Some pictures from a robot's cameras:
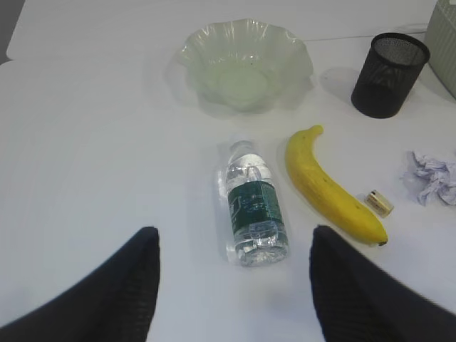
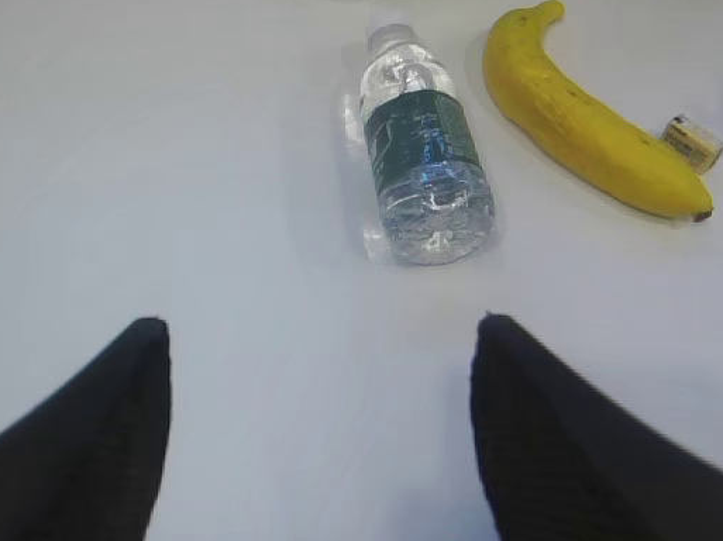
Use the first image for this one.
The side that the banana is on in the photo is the right.
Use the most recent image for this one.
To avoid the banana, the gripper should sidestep left.
